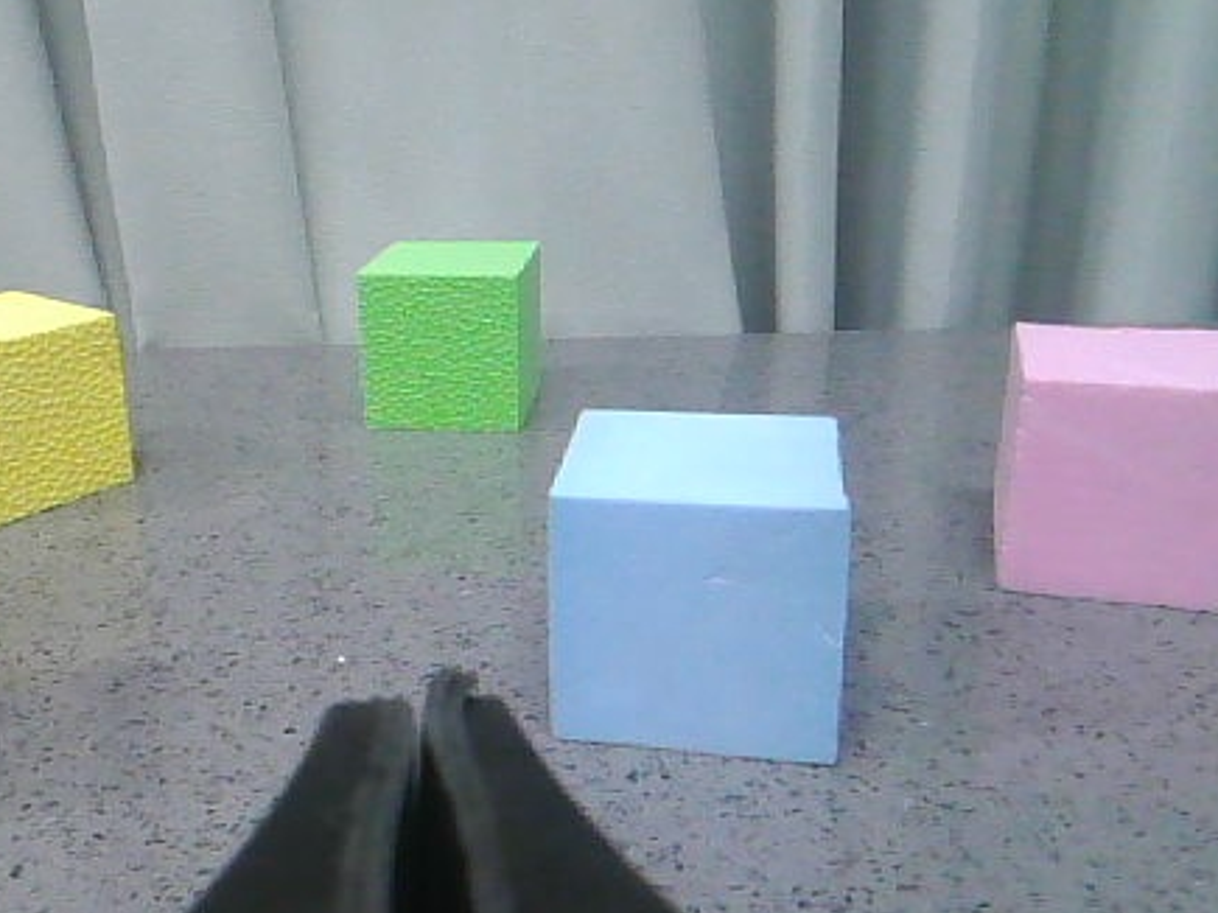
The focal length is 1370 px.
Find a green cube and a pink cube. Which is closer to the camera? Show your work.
Green cube: at (452, 309), depth ≈ 50.4 cm
Pink cube: at (1149, 441), depth ≈ 34.7 cm
Compare the depths: 34.7 < 50.4
Closer: pink cube
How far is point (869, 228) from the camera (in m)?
0.65
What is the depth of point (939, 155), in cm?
62.6
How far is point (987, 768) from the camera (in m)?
0.29
